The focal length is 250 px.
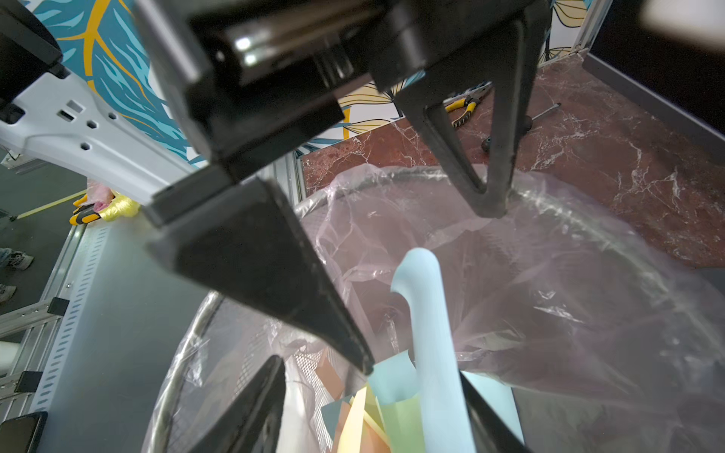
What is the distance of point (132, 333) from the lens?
0.46 meters

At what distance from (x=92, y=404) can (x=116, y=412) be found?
5.5cm

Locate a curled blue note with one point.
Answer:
(427,333)

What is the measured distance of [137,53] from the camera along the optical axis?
431mm

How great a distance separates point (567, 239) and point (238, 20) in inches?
6.17

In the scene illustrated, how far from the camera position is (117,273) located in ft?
1.77

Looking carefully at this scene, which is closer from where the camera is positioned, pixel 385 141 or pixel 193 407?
pixel 193 407

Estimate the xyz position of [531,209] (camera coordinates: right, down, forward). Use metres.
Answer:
(0.092, -0.006, 0.133)

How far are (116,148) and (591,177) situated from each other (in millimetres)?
623

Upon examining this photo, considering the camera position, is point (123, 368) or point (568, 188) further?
point (123, 368)

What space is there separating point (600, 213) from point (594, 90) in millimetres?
562

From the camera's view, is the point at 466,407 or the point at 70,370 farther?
the point at 70,370

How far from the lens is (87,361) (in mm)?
452

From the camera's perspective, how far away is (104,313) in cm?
49.6

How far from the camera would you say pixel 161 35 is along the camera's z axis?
0.04 m

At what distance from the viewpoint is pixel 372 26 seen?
0.07 metres

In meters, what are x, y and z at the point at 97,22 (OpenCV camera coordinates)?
(-0.399, -0.288, 0.390)

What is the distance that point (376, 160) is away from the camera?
53.6 cm
